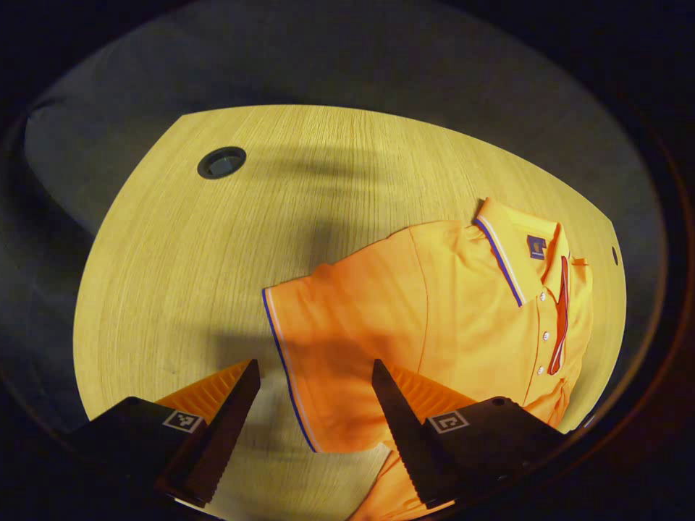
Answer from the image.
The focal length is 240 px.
Operator: What distance separates the surface at (x=432, y=115) from the camera? Give it in inches.
Robot: 10.2 inches
Operator: Figure out whether the surface at (x=365, y=373) or the surface at (x=467, y=219) is nearer the camera.
Robot: the surface at (x=365, y=373)
Operator: Distance of the surface at (x=168, y=187) from camera < 3 inches?
Robot: no
Operator: distance from camera to the surface at (x=236, y=216)? Give it in inches.
Robot: 7.5 inches
Operator: How far back from the lens is the surface at (x=335, y=205)? Give it in inches.
Robot: 8.1 inches
Operator: How far does the camera sit from the surface at (x=457, y=321)? Give it in inches.
Robot: 6.9 inches
Operator: Please give distance of the surface at (x=432, y=115) from the surface at (x=457, y=321). Give it in inches.
Robot: 12.2 inches
Operator: Report the point-to-point distance between the surface at (x=236, y=216) and the surface at (x=335, y=205). Give it in inches.
Robot: 3.6 inches
